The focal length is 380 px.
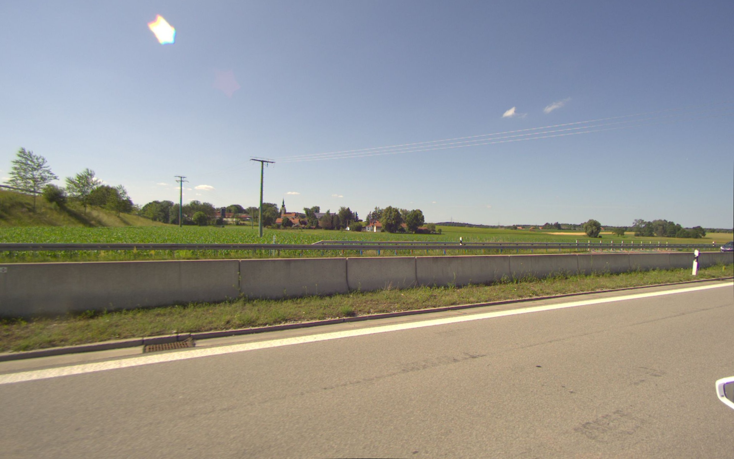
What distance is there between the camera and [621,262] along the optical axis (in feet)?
48.1

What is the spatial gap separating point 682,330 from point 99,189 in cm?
9639

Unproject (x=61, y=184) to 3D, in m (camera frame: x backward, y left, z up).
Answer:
(-75.50, 61.79, 9.27)

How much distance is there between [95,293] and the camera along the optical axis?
611 centimetres

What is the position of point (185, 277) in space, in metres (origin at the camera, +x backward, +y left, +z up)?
(-6.79, 3.32, -0.78)

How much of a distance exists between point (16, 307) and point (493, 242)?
28.6 meters

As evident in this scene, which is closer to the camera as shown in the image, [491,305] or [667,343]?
[667,343]

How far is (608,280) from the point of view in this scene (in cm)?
1185

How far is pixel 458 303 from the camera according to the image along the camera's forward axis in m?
8.22

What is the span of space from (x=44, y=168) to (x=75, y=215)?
36.4 feet

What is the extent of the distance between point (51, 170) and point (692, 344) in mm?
83197

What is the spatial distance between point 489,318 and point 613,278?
7.87 m

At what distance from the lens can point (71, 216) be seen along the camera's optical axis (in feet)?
227

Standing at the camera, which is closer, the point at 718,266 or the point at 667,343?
the point at 667,343

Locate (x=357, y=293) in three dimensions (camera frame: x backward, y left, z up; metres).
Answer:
(-8.06, 0.26, -1.26)

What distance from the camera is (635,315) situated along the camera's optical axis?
7.19 metres

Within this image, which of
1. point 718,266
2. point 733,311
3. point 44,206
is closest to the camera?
point 733,311

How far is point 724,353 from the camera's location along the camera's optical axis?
4970 mm

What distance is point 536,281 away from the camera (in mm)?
10872

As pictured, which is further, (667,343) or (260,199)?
(260,199)

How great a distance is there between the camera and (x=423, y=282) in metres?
9.35

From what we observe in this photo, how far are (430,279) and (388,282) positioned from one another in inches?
53.7

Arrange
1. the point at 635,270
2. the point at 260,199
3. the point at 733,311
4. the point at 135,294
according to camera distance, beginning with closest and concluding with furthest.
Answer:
the point at 135,294 → the point at 733,311 → the point at 635,270 → the point at 260,199
